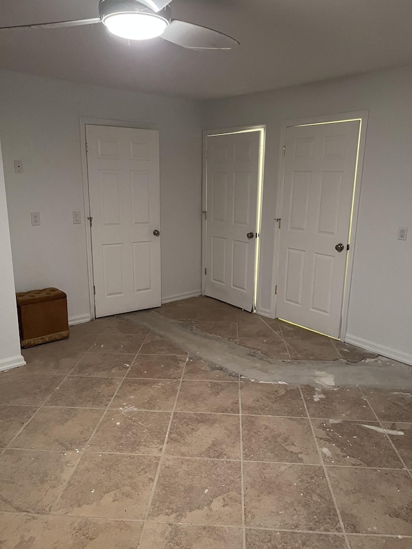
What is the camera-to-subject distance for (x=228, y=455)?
7.24 ft

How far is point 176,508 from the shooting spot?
6.12ft

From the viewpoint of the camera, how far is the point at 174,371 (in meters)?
3.14

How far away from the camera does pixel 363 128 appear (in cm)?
327

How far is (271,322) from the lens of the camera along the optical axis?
420 cm

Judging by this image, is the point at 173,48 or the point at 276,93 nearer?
the point at 173,48

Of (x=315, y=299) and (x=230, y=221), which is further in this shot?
(x=230, y=221)

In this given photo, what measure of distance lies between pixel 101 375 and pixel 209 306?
1.91 metres

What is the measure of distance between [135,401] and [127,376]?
37cm

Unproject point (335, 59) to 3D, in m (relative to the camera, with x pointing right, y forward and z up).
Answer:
(0.91, 2.80, 1.51)

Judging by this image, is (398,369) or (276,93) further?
(276,93)

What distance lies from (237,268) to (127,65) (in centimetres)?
240

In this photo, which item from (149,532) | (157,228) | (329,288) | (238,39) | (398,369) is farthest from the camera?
(157,228)

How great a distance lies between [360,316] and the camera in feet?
11.6

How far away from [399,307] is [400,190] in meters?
0.94

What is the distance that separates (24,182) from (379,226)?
3.09 m

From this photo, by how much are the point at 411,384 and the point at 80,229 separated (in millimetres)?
3218

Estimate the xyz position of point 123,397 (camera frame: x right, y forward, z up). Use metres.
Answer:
(-0.57, 2.77, -0.85)

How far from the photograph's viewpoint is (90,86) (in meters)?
3.79

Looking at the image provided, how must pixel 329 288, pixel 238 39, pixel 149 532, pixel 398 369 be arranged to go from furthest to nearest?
pixel 329 288
pixel 398 369
pixel 238 39
pixel 149 532

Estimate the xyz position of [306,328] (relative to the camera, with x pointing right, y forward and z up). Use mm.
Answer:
(1006, 4012, -543)

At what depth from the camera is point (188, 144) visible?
4633 mm

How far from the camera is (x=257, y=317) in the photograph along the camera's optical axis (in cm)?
436
